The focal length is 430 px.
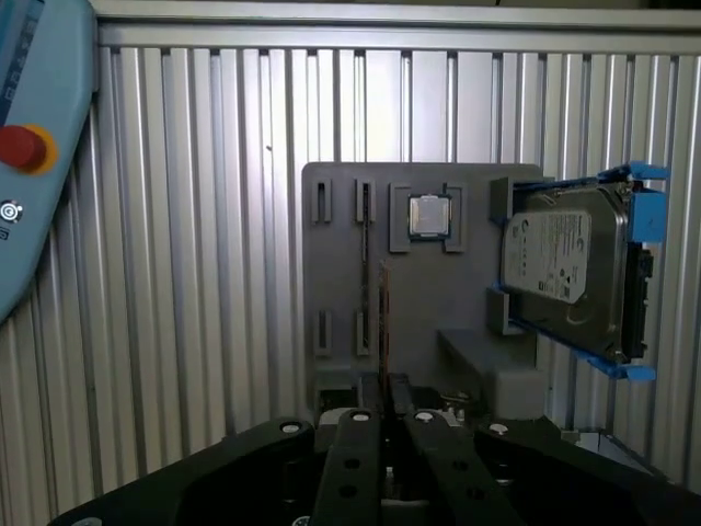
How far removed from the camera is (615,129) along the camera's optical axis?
37.6 cm

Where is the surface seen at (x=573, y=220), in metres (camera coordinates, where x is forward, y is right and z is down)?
(0.267, 0.138, -0.029)

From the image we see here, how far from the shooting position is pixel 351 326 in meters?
0.370

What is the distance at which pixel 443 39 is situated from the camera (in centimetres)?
35.8

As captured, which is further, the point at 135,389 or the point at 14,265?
the point at 135,389

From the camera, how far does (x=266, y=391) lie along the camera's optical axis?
0.381 m

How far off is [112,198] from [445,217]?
10.82 inches

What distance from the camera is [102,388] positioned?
0.372 meters

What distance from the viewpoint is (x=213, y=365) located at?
376 mm

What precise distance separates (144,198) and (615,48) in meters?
0.419

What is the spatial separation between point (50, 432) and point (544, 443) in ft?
1.410

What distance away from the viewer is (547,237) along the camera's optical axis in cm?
29.6

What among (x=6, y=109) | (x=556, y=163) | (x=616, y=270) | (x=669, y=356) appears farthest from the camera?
(x=669, y=356)

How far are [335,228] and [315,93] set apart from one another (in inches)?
4.43

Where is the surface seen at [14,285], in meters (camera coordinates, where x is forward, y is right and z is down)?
(0.328, -0.258, 0.013)

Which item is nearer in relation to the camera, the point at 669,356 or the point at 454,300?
the point at 454,300

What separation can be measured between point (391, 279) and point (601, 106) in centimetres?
23.8

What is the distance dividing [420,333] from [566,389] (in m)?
0.154

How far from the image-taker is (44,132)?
0.315 metres

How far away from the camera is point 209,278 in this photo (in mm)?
367

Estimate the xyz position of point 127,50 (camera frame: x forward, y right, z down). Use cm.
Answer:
(34.1, -17.8, -17.3)

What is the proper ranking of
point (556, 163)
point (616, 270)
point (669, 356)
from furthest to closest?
1. point (669, 356)
2. point (556, 163)
3. point (616, 270)

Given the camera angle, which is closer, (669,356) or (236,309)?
(236,309)
